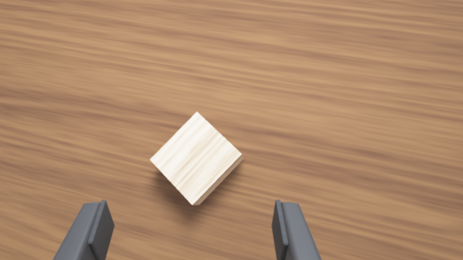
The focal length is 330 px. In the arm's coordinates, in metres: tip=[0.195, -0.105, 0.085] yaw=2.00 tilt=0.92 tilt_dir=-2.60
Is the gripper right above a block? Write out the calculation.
Block: at (197, 159)
Where the gripper would land if lowered vertically: (212, 210)
Error right in the image ≈ -0.004 m
Error up in the image ≈ 0.024 m
Image right, in the arm's axes = (cos(yaw), sin(yaw)) = (cos(2.00), sin(2.00)) = (-0.416, 0.909)
Image up, in the arm's axes = (-sin(yaw), cos(yaw)) = (-0.909, -0.416)
Move = error right × image right + error up × image up = -0.004 × (-0.416, 0.909) + 0.024 × (-0.909, -0.416) = (-0.020, -0.014) m
Goal = tip + move = (0.195, -0.105) + (-0.020, -0.014) = (0.175, -0.119) m
Distance to move = √((-0.020)² + (-0.014)²) = 0.024 m
Lined up (within 0.02 m)? 0.024 ≥ 0.02, so no
